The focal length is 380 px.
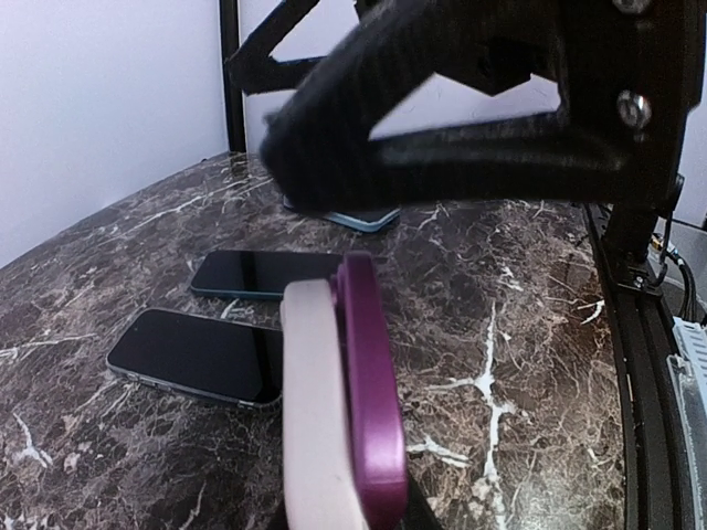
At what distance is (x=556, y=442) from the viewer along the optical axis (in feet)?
0.662

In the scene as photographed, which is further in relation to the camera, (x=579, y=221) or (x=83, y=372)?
(x=579, y=221)

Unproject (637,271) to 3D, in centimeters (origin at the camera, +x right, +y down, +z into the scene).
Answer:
(34.2, 0.5, 35.1)

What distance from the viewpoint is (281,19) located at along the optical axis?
0.386 feet

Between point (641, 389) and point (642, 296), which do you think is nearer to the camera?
point (641, 389)

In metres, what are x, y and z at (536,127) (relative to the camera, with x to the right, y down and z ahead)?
(0.035, -0.025, 0.060)

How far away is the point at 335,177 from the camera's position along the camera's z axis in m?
0.066

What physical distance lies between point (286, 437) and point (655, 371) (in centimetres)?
33.4

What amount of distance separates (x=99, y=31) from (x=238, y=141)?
0.424 meters

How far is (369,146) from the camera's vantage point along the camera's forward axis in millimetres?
62

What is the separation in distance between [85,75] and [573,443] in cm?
75.1

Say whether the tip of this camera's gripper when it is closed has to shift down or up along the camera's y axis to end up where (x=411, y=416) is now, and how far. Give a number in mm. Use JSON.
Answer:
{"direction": "down", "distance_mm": 43}

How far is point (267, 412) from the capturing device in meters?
0.232

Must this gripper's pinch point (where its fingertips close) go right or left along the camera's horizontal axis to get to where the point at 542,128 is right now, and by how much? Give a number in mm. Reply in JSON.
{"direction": "right", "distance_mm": 34}

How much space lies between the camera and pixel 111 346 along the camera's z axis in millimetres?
276

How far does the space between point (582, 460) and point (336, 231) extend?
1.137ft

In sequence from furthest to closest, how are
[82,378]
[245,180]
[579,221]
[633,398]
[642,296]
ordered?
[245,180], [579,221], [642,296], [82,378], [633,398]

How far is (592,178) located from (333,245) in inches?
14.38

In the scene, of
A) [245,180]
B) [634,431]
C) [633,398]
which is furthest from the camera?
[245,180]

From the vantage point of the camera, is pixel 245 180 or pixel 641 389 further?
pixel 245 180

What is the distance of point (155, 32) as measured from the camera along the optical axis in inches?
21.49

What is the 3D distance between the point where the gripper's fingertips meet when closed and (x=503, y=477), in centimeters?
14.8

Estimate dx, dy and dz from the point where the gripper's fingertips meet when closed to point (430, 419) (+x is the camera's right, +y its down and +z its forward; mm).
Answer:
(53, 44, 135)

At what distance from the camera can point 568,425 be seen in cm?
21.1

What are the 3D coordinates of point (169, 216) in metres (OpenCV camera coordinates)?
(-0.246, -0.070, 0.492)

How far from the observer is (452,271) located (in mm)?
374

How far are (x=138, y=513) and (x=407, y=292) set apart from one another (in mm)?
279
